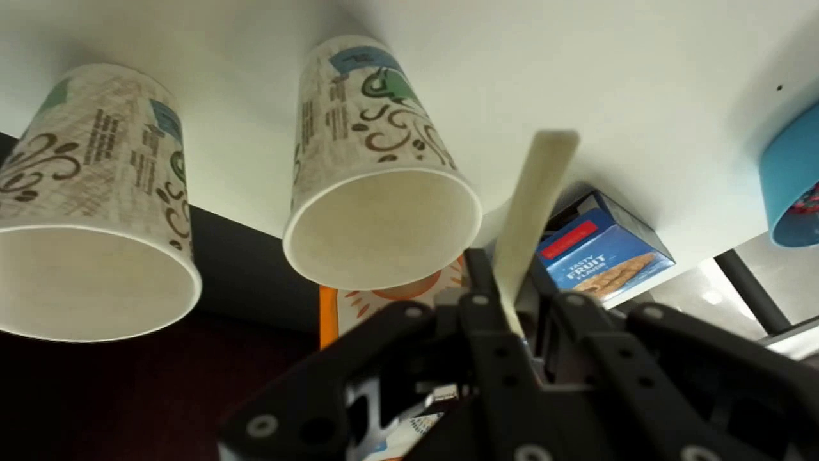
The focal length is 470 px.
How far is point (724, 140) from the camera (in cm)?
39.7
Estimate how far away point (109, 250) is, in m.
0.237
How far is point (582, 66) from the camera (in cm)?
29.8
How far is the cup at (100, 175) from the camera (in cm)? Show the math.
Physical span ≈ 13.2 cm
Endpoints: (100, 64), (100, 340)
Span in pixels = 340 − 64 = 276 px
Distance from the camera = focal length × physical span ÷ span in pixels = 470 × 13.2 ÷ 276 = 22.5 cm
